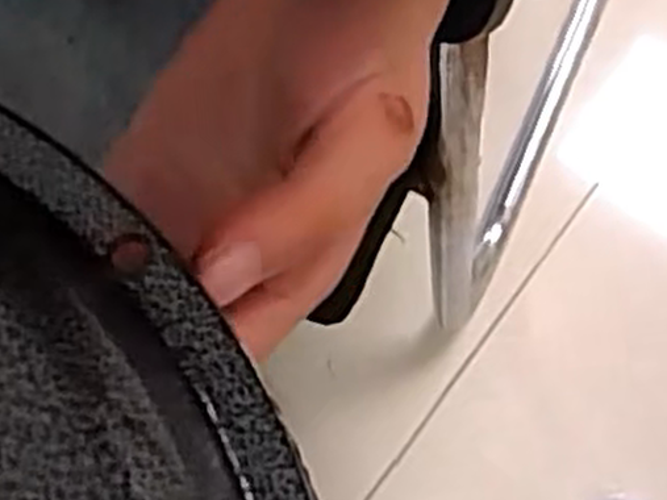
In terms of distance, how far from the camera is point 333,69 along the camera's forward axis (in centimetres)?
22.2

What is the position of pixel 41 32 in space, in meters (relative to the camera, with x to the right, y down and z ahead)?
(-0.093, -0.072, 0.357)

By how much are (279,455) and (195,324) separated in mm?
28

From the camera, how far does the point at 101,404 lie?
16.6cm

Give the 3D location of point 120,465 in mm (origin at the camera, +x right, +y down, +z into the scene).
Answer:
(-31, 32, 164)

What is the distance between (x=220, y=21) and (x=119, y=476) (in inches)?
5.28

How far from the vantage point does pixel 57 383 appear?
16.6 cm

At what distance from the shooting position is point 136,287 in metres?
0.194

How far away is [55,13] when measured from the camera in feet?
1.170

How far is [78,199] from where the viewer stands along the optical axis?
0.198 m

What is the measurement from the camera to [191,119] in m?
0.258

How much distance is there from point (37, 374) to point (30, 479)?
0.015 metres

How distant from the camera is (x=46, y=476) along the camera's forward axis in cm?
16.4

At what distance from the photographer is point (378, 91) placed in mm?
215

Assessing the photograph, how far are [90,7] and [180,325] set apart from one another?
0.194 metres

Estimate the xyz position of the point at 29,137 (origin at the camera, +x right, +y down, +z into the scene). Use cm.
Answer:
(-5.4, -2.1, 20.0)
